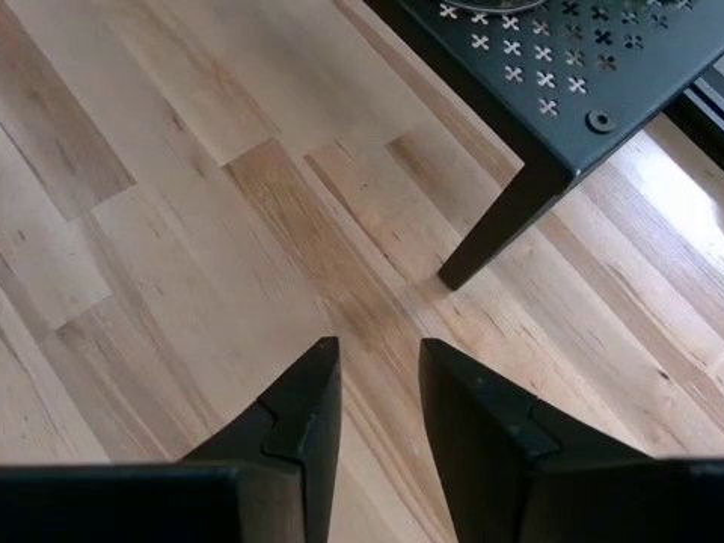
Seen from the camera, the table seen at [536, 113] lies at a depth of 16 cm.
The estimated depth of point [700, 32] from the camera is 19 cm.
From the camera's viewpoint, the closer of point [214, 30] and point [21, 142] is point [21, 142].
Taking depth into account, point [214, 30] and the table seen at [536, 113] are 25 cm apart.
In this image, the depth of point [308, 284] is roughly 27 cm.
Ranking point [52, 436] and point [33, 148] by depth, the farther comes out as point [33, 148].
Along the camera's viewing axis, point [180, 77] is 30 cm out.
Point [33, 148] lies at a distance from point [52, 436] of about 16 cm.
